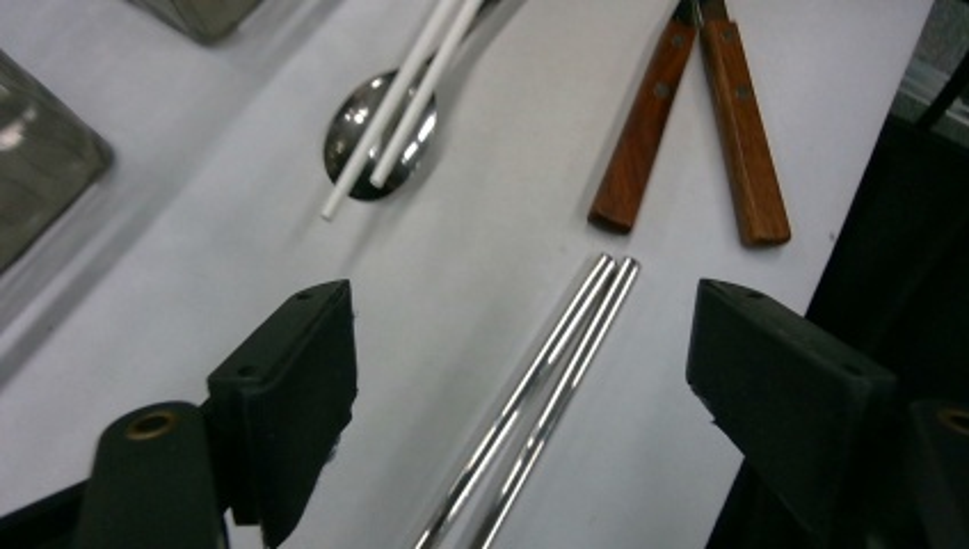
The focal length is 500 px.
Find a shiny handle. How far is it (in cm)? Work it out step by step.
Location: (613, 211)
Edge pixels: (626, 119), (662, 134)
Size in the image = sqrt((662 - 626)^2 + (134 - 119)^2) = 39 px
True size: about 1.5 cm
Distance = focal length * true size / size in the image = 500 * 1.5 / 39 = 19.2 cm
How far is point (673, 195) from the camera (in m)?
0.192
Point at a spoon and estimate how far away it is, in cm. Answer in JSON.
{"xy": [355, 113], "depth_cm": 18.7}
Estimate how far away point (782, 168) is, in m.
0.199
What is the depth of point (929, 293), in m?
0.239
